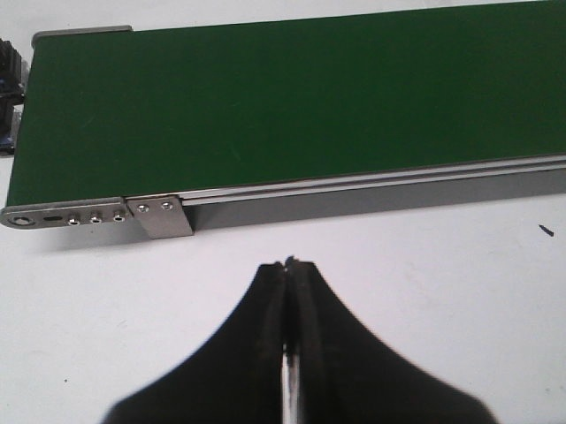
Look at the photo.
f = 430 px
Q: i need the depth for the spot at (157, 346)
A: 315 millimeters.
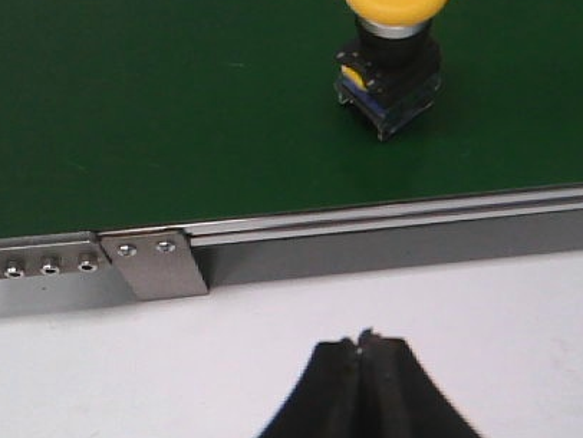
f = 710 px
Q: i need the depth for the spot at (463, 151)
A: 305 millimeters.
